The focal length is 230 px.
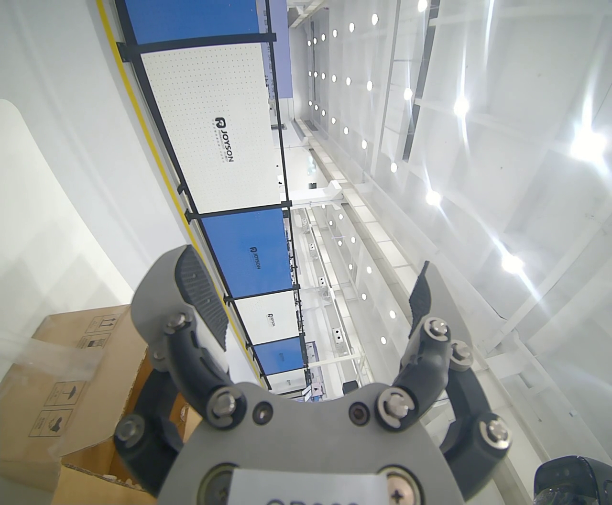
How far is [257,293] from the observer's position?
3.666 meters

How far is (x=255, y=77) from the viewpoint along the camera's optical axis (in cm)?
194.3

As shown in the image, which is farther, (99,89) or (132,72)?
(132,72)

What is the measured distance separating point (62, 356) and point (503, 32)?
4.207m

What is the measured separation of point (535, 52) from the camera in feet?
6.720

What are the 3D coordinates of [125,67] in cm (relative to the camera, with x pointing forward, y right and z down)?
(167.3, -148.3, -147.4)

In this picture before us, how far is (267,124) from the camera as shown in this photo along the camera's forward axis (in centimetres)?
220.3

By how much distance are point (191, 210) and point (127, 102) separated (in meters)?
1.156

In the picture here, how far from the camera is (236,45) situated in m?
1.771

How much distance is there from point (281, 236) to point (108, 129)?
199.8 centimetres

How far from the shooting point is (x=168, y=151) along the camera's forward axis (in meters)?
2.171

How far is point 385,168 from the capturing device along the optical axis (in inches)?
186.88

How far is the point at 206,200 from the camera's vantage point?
2.562m

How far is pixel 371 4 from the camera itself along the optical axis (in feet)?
12.832

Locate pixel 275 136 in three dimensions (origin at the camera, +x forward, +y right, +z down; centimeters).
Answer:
(238.4, -36.5, -122.8)

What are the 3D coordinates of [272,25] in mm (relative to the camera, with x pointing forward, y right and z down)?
(1738, -312, -1838)

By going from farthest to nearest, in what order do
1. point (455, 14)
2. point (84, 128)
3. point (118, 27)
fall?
point (455, 14) > point (118, 27) > point (84, 128)

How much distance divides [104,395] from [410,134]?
486.4cm

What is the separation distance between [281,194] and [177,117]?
4.228 feet

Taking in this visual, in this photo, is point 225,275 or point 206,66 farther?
point 225,275

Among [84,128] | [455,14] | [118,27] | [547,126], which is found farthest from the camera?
[455,14]

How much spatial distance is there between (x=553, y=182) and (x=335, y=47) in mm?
5123
